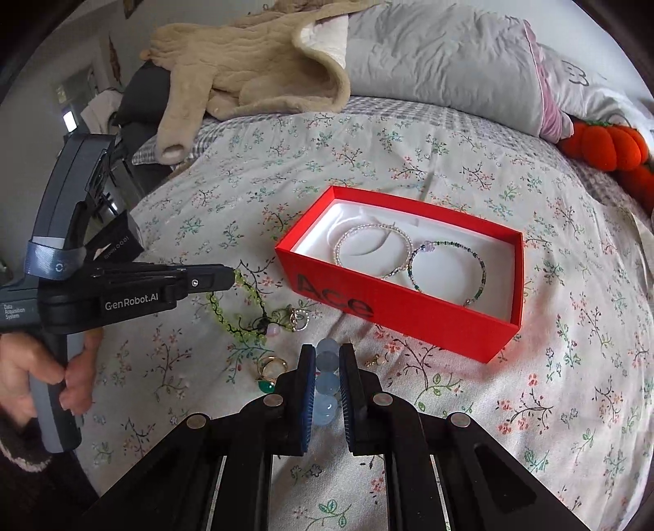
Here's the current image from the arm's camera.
Estimate the distance between the camera and the surface at (213, 163). (Unit: inches) Round it. 19 inches
Does the surface at (352, 340) or the surface at (358, 208) sit farther from the camera? the surface at (358, 208)
Determine whether the surface at (256, 78) is positioned farther from the camera than the surface at (297, 266). yes
Which one is more distant from the lens: the surface at (500, 435) or the surface at (227, 398)? the surface at (227, 398)
Distance from the surface at (500, 435) to the surface at (297, 266) (inches)? Round it. 8 inches
Tell me how far it is between the surface at (227, 398) and the surface at (358, 208). (Unit: inches) Round it. 8 inches
